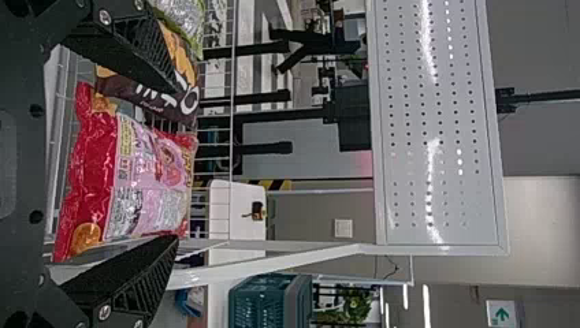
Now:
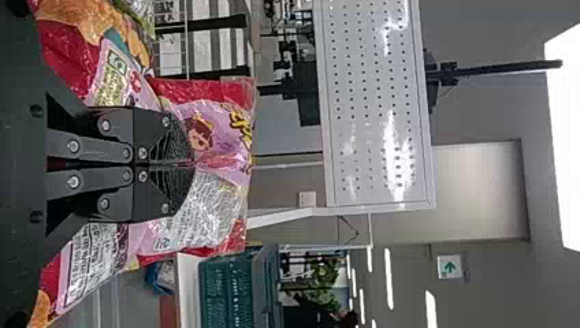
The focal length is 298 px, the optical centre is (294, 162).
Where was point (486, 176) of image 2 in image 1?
[546, 214]
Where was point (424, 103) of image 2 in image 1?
[495, 132]
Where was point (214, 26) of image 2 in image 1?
[257, 52]
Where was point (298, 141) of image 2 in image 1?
[336, 166]
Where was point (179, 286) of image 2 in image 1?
[208, 313]
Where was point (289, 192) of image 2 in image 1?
[324, 218]
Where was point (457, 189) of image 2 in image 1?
[511, 226]
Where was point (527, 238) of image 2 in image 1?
out of view
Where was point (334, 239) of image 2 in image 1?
[370, 273]
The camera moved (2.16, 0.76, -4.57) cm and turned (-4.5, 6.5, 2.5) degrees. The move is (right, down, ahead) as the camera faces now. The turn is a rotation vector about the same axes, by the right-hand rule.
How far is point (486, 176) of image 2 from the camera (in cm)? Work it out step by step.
Match in image 1: (546, 214)
Lens distortion: small
Without the rotation = (546, 214) rotated by (4.5, -6.5, -2.5) degrees = (492, 178)
Parallax in x = 492 - 486 = 6 px, too small to triangulate
Depth by eye: about 207.9 cm
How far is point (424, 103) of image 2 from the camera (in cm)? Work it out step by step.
Match in image 1: (495, 132)
Lens distortion: small
Without the rotation = (495, 132) rotated by (4.5, -6.5, -2.5) degrees = (449, 103)
Parallax in x = 449 - 424 = 25 px
Pixels from centre = 449 - 294 = 155 px
Depth = (focal length * move right - pixels from centre * move ahead) / parallax = (298 * 2.16 - 155 * (-4.57)) / 25 = (643.68 - (-708.35)) / 25 = 1352.03 / 25 = 54.1 cm
